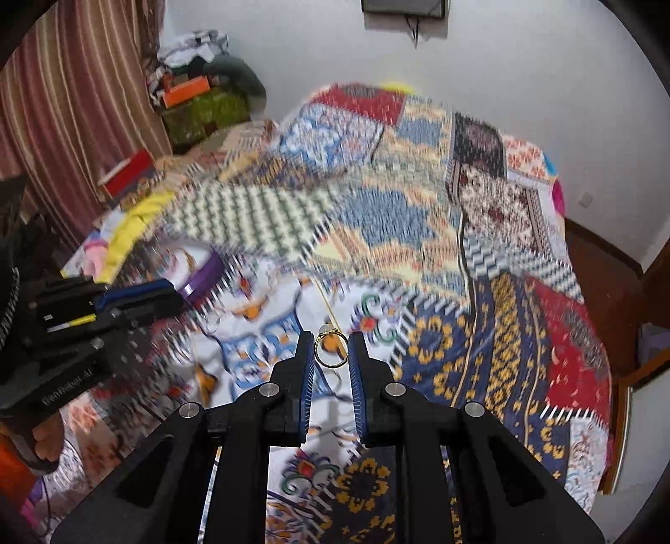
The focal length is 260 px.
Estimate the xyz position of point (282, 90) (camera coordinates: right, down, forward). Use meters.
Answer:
(-0.277, -1.176, 1.311)

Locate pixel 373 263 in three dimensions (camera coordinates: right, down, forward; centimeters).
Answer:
(4.8, -1.3, 26.0)

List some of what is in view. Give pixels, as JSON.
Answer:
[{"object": "striped curtain", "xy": [80, 104]}, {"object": "gold ring", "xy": [331, 349]}]

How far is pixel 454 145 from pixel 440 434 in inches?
24.09

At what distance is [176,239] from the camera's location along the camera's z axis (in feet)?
1.046

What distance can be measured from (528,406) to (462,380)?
0.064m

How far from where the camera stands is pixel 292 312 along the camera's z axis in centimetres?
23.5

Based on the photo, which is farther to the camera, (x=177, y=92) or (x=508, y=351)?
(x=177, y=92)

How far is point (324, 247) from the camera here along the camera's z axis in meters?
0.274

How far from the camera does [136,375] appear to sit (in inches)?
7.80

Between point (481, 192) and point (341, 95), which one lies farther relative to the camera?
point (341, 95)

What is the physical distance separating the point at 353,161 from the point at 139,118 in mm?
1631

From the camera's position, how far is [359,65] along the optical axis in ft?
3.388

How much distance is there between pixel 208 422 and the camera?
0.063 m

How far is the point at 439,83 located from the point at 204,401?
4.856ft

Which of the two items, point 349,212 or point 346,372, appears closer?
point 346,372

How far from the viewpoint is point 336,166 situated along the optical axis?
0.510m

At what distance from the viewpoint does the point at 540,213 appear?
0.399m
